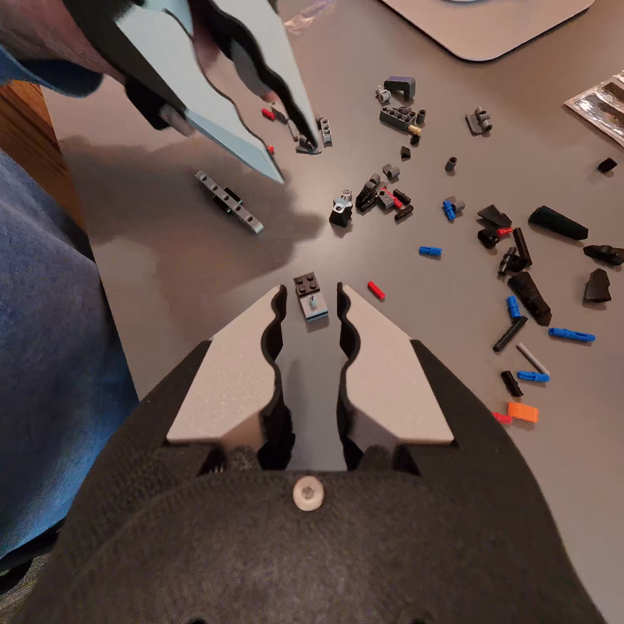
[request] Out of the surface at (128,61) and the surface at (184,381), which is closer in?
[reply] The surface at (184,381)
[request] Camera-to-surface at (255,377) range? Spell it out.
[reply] Three inches
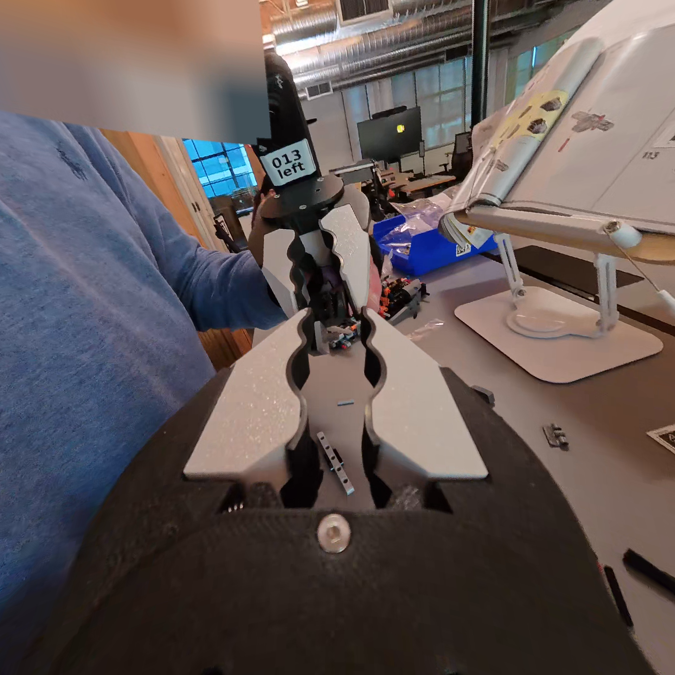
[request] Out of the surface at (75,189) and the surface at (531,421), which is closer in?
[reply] The surface at (75,189)
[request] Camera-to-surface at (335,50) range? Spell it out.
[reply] One hundred eighty-three inches
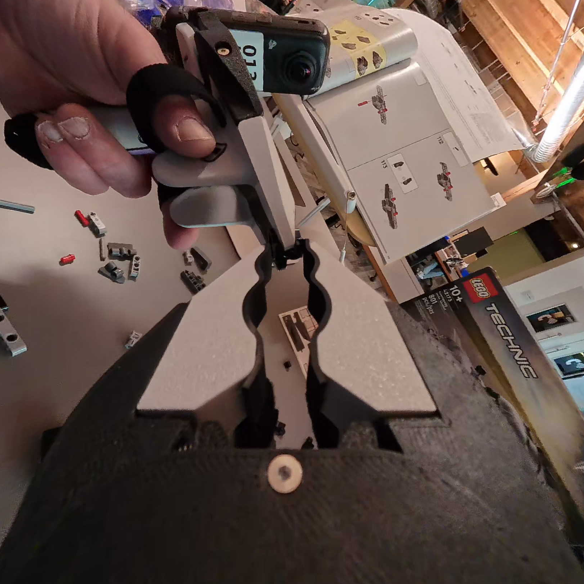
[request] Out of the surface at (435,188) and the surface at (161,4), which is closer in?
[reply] The surface at (435,188)
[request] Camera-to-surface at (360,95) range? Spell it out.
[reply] Fifteen inches
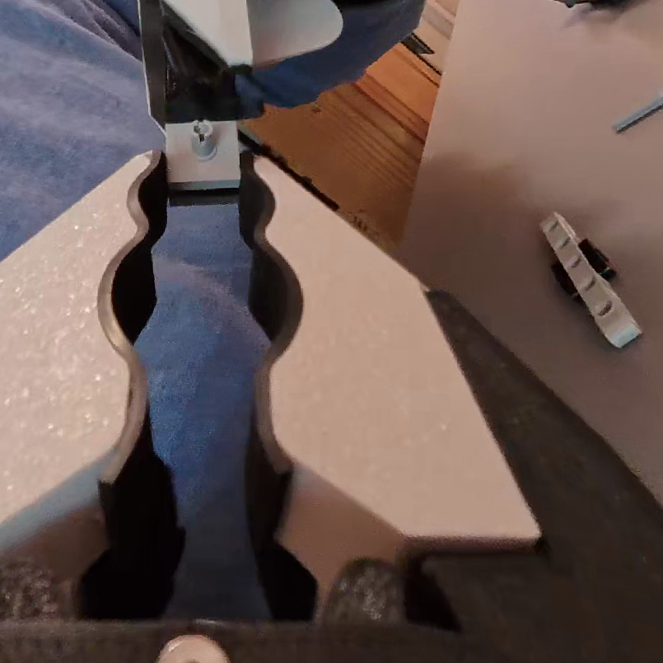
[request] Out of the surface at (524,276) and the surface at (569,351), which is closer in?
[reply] The surface at (569,351)
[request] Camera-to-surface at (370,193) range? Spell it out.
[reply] Thirty-six inches
